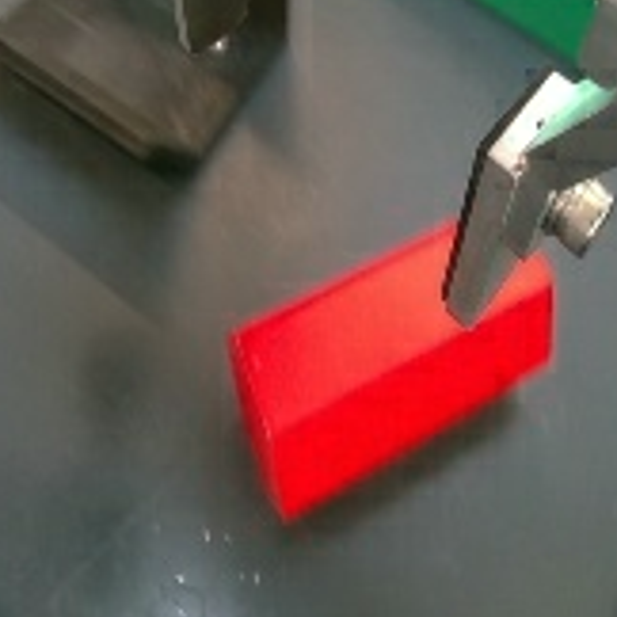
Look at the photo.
please estimate depth for point (x=375, y=24)
I need it in inches. Format: JSON
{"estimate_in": 11.8}
please estimate depth for point (x=394, y=580)
I need it in inches. Format: JSON
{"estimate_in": 7.8}
please estimate depth for point (x=43, y=569)
I need it in inches. Format: JSON
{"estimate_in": 7.7}
please estimate depth for the prism at (x=390, y=386)
I need it in inches. Format: JSON
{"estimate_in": 7.0}
please estimate depth for point (x=592, y=420)
I need it in inches. Format: JSON
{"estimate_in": 8.8}
